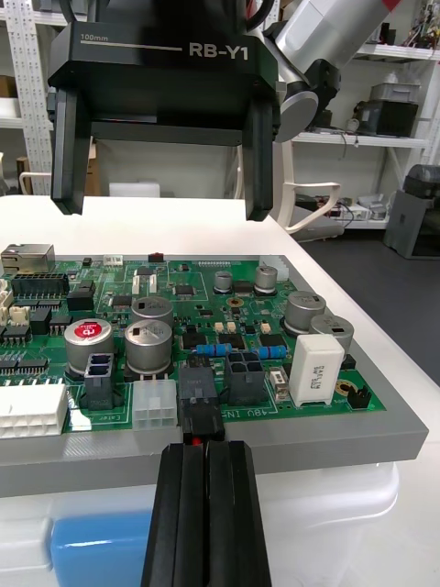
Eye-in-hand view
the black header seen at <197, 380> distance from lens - 12.2 cm
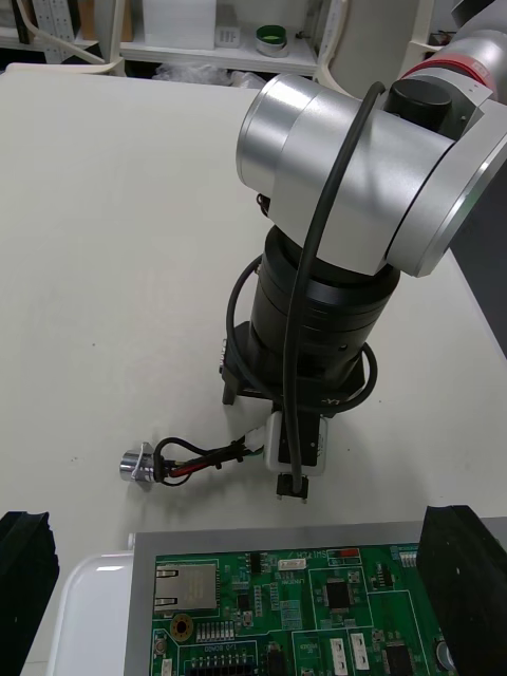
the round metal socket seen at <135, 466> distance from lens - 34.1 cm
